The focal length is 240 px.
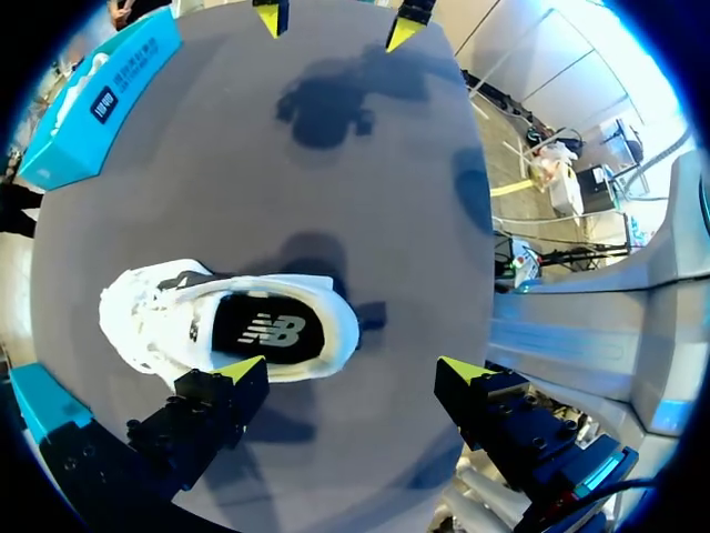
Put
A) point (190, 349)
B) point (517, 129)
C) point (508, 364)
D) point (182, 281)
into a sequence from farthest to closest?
point (517, 129)
point (508, 364)
point (182, 281)
point (190, 349)

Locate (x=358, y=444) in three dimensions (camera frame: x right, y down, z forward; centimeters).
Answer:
(0.7, 21.6, 23.6)

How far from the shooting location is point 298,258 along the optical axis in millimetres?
242

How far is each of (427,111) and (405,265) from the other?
0.846ft

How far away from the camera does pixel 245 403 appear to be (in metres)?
0.07

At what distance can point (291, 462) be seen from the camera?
0.22 meters

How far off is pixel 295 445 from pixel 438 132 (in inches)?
18.66

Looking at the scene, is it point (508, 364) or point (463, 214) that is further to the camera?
point (508, 364)

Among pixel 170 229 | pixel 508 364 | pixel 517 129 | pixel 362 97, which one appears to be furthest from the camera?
pixel 517 129

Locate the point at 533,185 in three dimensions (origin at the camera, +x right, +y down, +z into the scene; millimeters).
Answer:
(1449, -692, 1387)

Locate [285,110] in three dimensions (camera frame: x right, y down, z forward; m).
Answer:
(-0.091, -0.217, 0.252)

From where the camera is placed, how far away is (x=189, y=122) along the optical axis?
8.76 inches

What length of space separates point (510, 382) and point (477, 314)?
0.803ft

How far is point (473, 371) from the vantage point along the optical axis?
0.08 m

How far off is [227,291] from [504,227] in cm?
155.0

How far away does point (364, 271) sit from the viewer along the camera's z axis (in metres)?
0.26

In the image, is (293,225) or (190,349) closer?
(190,349)

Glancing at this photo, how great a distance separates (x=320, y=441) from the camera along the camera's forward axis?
0.23 meters

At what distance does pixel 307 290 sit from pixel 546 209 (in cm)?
213.4

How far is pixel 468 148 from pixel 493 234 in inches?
5.73

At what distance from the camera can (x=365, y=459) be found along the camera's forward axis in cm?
23.5

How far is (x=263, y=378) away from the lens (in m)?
0.10

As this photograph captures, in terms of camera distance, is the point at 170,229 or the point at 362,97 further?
the point at 362,97
